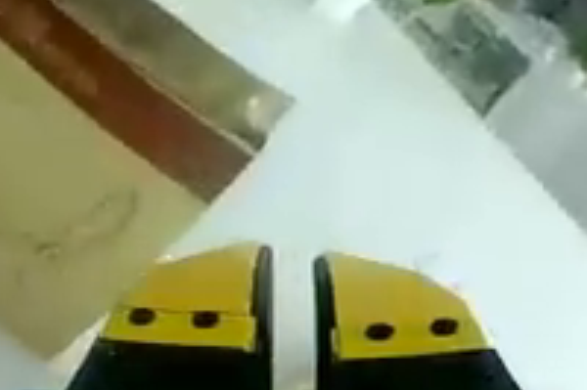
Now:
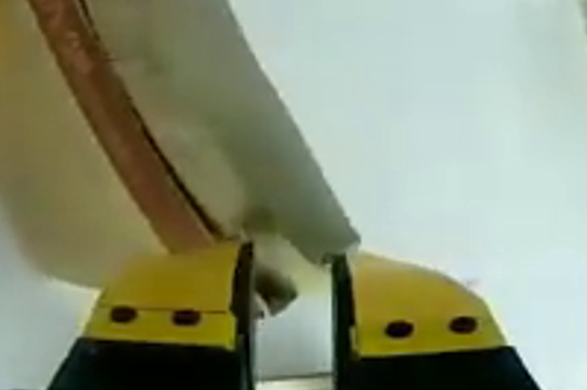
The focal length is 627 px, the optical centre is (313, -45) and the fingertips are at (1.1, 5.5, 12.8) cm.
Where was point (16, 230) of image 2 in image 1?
out of view
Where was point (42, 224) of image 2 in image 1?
[23, 314]
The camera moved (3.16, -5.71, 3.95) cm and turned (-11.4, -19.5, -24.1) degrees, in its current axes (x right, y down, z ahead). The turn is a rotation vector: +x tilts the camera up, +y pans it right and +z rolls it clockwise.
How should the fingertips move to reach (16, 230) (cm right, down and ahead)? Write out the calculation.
Match in image 1: out of view, so can't triangulate
Depth: about 22.2 cm
Right of the camera: about -12.4 cm
Down from the camera: about 11.5 cm
Offset = (right, down, depth) - fingertips = (-12.4, 11.5, 22.2) - (1.1, 5.5, 12.8) = (-13.5, 6.0, 9.4) cm
Between the fingers? no
